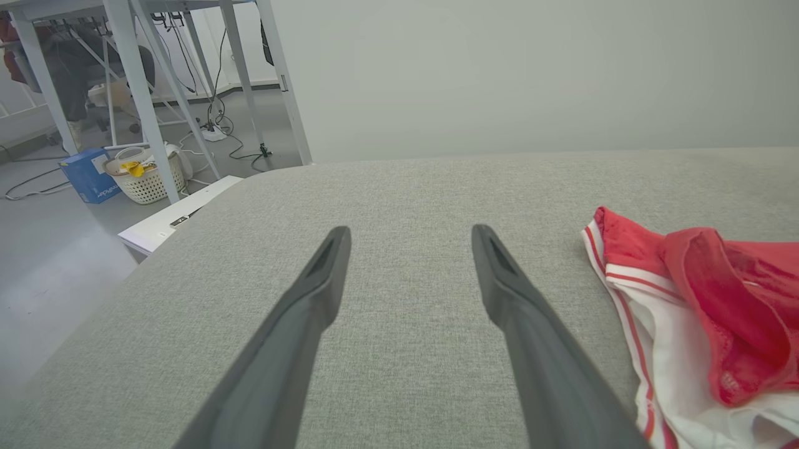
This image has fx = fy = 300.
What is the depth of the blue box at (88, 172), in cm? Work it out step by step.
Actual span ~ 19.5 cm
Edge pixels: (80, 152), (101, 201)
Apparent span = sqrt((101 - 80)**2 + (201 - 152)**2) = 53 px
Distance = focal length * actual span / apparent span = 300 * 19.5 / 53 = 110.4 cm
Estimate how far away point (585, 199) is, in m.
0.30
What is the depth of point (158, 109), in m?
2.11
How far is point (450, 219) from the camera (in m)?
0.29
